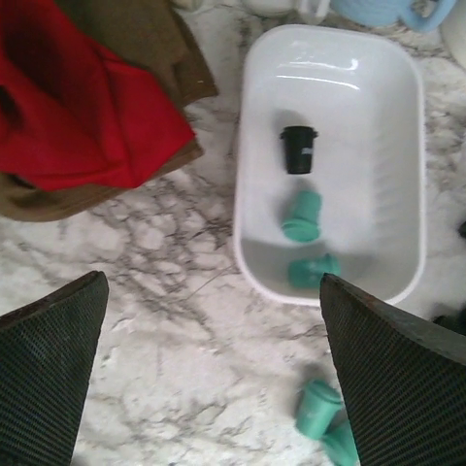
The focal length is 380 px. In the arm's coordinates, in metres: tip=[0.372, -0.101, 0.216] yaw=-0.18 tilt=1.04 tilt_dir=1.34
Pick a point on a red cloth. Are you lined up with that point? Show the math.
Red cloth: at (45, 107)
Spot straight below the gripper: (188, 289)
Offset right in the image ≈ -0.098 m
Offset up in the image ≈ 0.114 m
Image right, in the arm's axes = (cos(yaw), sin(yaw)) = (cos(-0.18), sin(-0.18)) = (0.984, -0.179)
Image up, in the arm's axes = (-sin(yaw), cos(yaw)) = (0.179, 0.984)
Move = offset right × image right + offset up × image up = -0.098 × (0.984, -0.179) + 0.114 × (0.179, 0.984) = (-0.076, 0.130) m
New position = tip + move = (0.372, -0.101) + (-0.076, 0.130) = (0.296, 0.029) m
Distance to move = √((-0.076)² + 0.130²) = 0.151 m
Lined up (within 0.02 m)? 0.151 ≥ 0.02, so no
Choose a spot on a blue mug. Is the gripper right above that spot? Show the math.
Blue mug: at (375, 14)
Spot straight below the gripper: (188, 289)
Offset right in the image ≈ 0.187 m
Offset up in the image ≈ 0.281 m
Image right, in the arm's axes = (cos(yaw), sin(yaw)) = (cos(-0.18), sin(-0.18)) = (0.984, -0.179)
Image up, in the arm's axes = (-sin(yaw), cos(yaw)) = (0.179, 0.984)
Move = offset right × image right + offset up × image up = 0.187 × (0.984, -0.179) + 0.281 × (0.179, 0.984) = (0.234, 0.243) m
New position = tip + move = (0.372, -0.101) + (0.234, 0.243) = (0.606, 0.142) m
Distance to move = √(0.234² + 0.243²) = 0.337 m
Lined up (within 0.02 m)? 0.337 ≥ 0.02, so no
